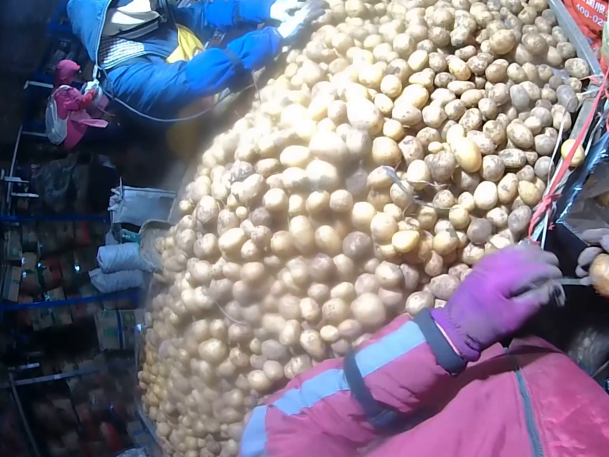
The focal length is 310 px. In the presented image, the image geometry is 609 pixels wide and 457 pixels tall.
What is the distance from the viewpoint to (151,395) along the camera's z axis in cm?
83.6

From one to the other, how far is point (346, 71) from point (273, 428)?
615mm

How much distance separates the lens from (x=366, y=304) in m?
0.519

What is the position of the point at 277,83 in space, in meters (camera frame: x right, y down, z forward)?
(-0.077, -0.352, 0.703)

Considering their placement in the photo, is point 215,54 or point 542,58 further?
point 215,54

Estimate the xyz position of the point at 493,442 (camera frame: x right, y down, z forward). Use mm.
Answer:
(138, 165, 162)

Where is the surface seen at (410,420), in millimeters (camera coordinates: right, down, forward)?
(106, 207, 274)

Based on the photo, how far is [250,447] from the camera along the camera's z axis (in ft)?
0.857

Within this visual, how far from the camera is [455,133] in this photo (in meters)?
0.468

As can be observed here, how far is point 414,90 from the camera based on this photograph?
1.665 ft

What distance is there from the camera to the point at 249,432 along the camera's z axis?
0.908 ft

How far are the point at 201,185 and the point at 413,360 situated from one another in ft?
1.832

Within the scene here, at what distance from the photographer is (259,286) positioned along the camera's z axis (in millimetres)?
590

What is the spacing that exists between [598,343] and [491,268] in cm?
73.3

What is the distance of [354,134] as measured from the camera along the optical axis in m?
0.490

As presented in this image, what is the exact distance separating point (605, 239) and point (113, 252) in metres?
3.367

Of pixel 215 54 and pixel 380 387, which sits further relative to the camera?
pixel 215 54

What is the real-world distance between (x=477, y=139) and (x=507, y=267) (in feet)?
0.927

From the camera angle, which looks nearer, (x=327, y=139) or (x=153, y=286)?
(x=327, y=139)

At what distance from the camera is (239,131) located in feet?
2.181

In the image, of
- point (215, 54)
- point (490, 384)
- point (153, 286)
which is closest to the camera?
point (490, 384)

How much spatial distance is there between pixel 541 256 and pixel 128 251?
128.14 inches

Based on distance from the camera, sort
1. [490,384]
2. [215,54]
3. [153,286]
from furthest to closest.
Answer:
1. [153,286]
2. [215,54]
3. [490,384]
